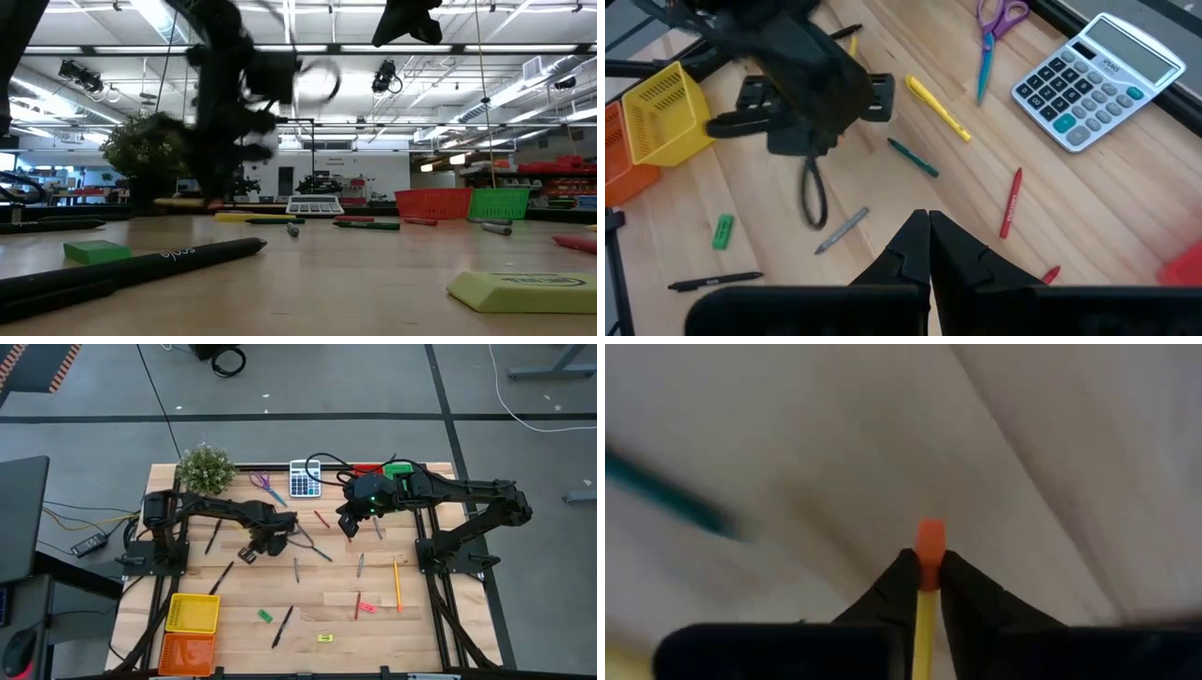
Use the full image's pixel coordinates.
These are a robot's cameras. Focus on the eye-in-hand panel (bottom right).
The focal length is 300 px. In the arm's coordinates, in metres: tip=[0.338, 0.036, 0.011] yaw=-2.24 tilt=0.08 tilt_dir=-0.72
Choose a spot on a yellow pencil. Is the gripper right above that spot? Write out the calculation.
Yellow pencil: at (925, 615)
Where the gripper would land: (928, 544)
Gap right in the picture ≈ -0.004 m
Gap up in the picture ≈ -0.012 m
Picture right, in the arm's axes = (cos(yaw), sin(yaw)) = (cos(-2.24), sin(-2.24)) = (-0.620, -0.784)
Picture up, in the arm's axes = (-sin(yaw), cos(yaw)) = (0.784, -0.620)
Move = gap right × picture right + gap up × picture up = -0.004 × (-0.620, -0.784) + (-0.012) × (0.784, -0.620) = (-0.007, 0.011) m
Target = tip + move = (0.338, 0.036) + (-0.007, 0.011) = (0.331, 0.047) m
Distance to move = √((-0.007)² + 0.011²) = 0.013 m
Lined up (within 0.02 m)? 0.013 < 0.02, so yes
